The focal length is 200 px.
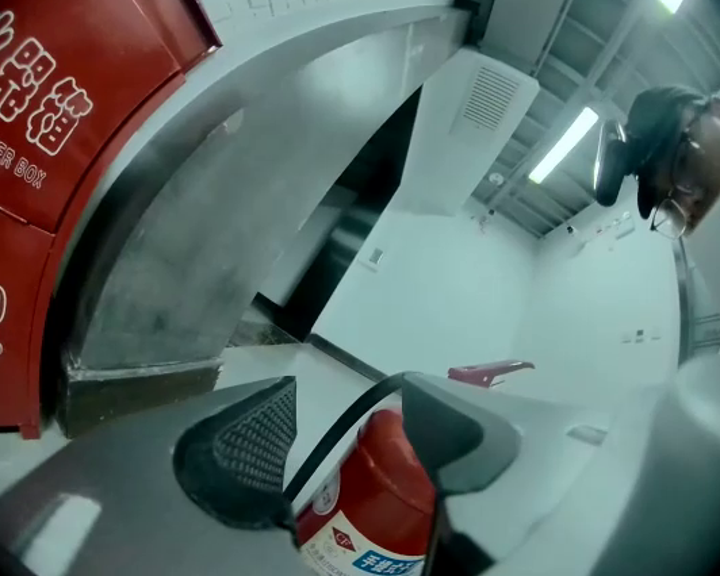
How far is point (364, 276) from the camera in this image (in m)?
2.69

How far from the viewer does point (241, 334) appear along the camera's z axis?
1.28m

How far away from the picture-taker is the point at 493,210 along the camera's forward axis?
2.71 metres

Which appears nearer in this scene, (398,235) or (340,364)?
(340,364)

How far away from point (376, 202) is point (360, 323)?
1.79 meters

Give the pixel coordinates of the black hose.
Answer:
(330, 432)

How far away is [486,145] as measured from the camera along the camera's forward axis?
1.67 meters

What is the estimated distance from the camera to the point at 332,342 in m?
2.50

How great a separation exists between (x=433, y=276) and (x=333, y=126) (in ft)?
8.20

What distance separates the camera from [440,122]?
1.69 metres

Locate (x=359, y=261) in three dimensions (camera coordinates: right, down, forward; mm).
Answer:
(-9, -356, 2727)

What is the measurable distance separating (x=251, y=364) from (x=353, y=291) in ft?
5.86

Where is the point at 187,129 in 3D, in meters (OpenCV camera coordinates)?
(-0.232, -0.214, 0.178)

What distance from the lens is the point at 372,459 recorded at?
132mm

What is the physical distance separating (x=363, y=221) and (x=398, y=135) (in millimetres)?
1227

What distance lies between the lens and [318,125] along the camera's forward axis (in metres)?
0.41

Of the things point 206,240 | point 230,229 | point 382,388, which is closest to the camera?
point 382,388

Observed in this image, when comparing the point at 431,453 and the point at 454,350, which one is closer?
the point at 431,453
